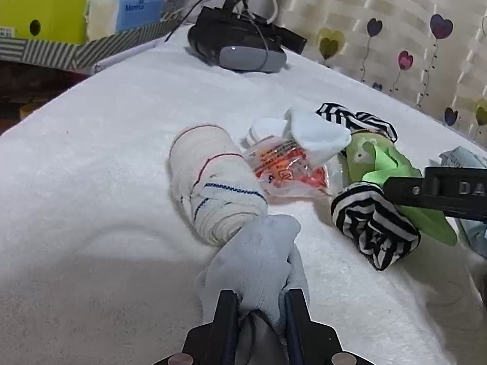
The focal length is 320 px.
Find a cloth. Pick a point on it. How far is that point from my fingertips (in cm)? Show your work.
Where the fingertips would meet: at (258, 300), depth ≈ 13.1 cm
Cloth: at (218, 191), depth ≈ 16.2 cm
Forward = object depth - fingertip depth = 16.2 - 13.1 = 3.1 cm
Right of the fingertips ≈ -2.1 cm
Down from the fingertips ≈ -4.8 cm
Distance = √(forward² + right² + down²) = √(3.1² + (-2.1)² + (-4.8)²) = 6.1 cm
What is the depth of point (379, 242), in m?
0.203
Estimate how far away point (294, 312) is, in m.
0.103
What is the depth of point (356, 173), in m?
0.266
